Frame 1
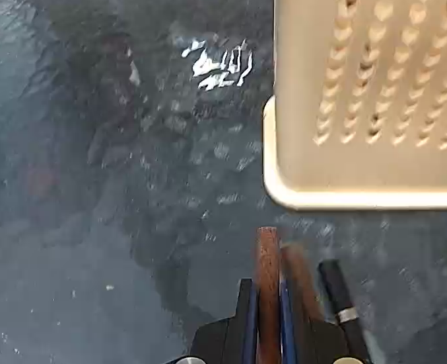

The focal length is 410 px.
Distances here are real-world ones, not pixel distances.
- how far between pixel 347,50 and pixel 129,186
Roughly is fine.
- 11 cm
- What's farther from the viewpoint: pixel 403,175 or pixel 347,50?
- Pixel 403,175
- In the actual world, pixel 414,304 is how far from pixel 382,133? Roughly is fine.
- 6 cm
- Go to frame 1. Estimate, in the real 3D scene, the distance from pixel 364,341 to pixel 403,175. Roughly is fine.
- 6 cm
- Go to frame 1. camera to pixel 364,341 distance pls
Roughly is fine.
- 12 cm
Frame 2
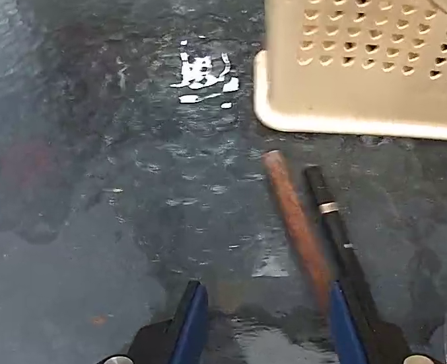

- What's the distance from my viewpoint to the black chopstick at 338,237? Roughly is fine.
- 14 cm
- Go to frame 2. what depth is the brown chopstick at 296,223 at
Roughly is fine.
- 15 cm
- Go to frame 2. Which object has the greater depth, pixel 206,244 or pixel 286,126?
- Pixel 286,126
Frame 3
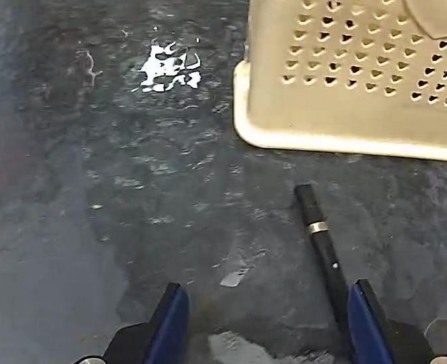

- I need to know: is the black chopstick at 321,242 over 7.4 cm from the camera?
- Yes
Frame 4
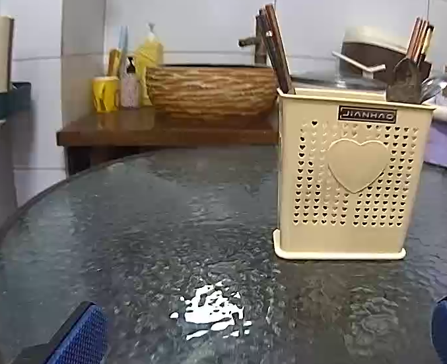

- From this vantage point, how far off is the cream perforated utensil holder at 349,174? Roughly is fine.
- 35 cm
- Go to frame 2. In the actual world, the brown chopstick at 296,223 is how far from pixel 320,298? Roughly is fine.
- 3 cm
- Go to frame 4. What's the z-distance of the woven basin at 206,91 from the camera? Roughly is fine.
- 98 cm
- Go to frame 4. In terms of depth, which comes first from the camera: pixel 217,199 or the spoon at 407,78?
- The spoon at 407,78
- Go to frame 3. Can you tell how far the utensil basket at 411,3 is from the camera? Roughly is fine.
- 12 cm
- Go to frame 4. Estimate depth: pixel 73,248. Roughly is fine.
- 40 cm
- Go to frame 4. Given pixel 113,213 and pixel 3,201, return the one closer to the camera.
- Pixel 113,213
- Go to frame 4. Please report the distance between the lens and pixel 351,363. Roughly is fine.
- 24 cm
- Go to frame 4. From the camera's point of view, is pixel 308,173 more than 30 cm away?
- Yes
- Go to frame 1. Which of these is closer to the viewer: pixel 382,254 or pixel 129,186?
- Pixel 382,254
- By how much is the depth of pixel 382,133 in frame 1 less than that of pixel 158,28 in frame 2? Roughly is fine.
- 12 cm
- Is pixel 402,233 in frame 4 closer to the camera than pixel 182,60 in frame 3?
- No
